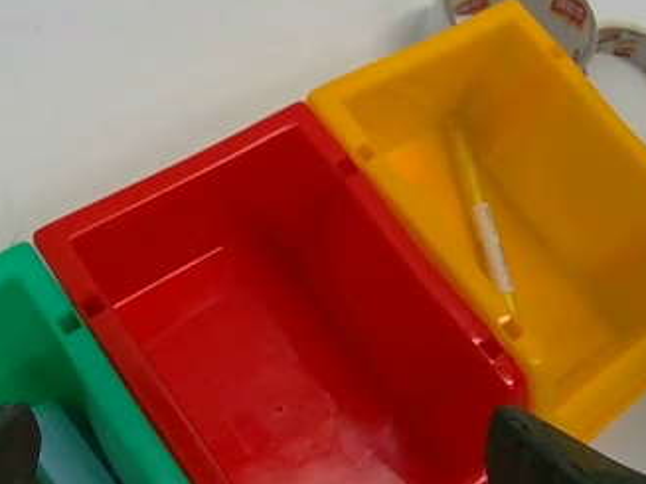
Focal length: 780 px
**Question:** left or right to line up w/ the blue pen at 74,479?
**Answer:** Left.

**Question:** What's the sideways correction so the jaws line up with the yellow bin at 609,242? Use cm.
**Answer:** 15 cm to the right.

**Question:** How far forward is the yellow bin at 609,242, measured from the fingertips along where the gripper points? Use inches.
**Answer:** About 7 in.

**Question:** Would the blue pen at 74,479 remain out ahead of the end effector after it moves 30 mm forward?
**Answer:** Yes.

